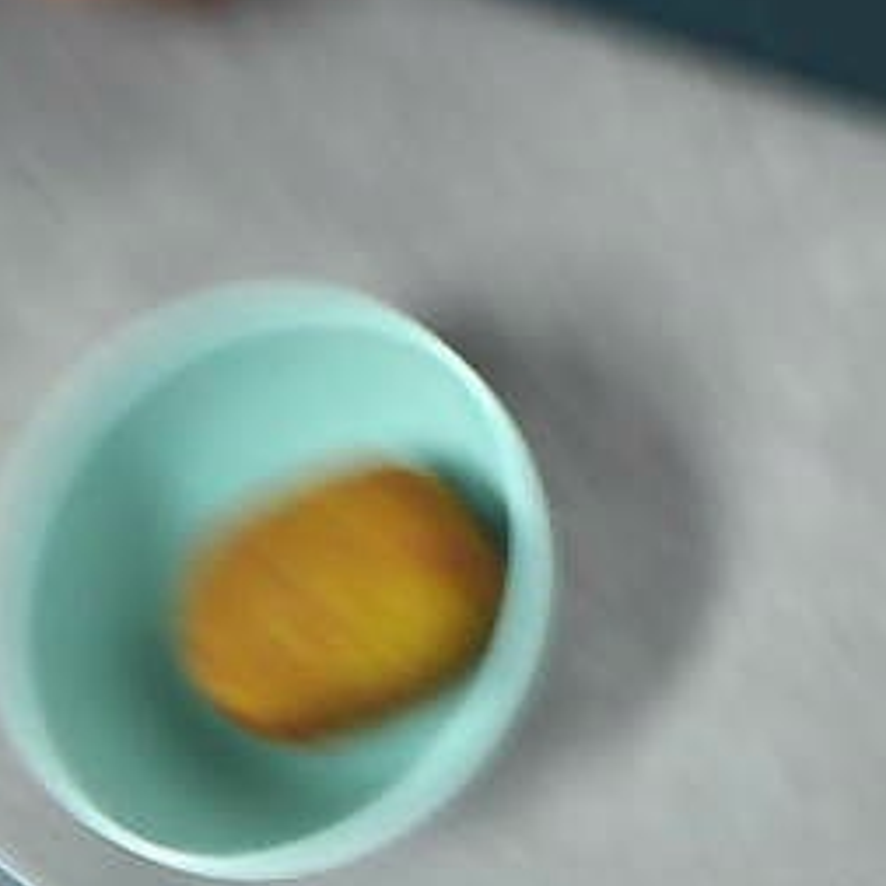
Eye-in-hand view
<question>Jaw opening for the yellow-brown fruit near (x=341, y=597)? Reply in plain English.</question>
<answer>Maybe 2.7 in.</answer>
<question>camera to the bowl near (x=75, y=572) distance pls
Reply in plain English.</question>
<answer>Depth: 13.5 in.</answer>
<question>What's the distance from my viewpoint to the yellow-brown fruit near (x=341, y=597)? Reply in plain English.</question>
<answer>Somewhere near 12.5 in.</answer>
